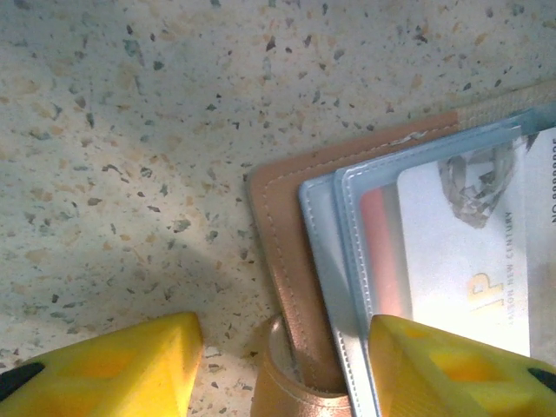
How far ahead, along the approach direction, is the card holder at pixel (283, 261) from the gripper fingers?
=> 0.6 cm.
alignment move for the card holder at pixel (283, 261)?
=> Right 0.0 cm, up 2.0 cm.
